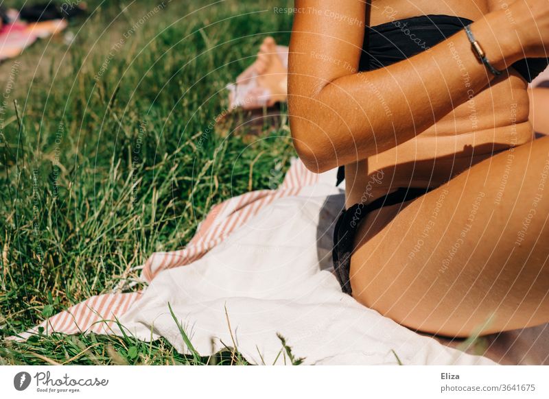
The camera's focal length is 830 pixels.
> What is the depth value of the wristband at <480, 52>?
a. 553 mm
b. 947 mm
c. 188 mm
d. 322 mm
b
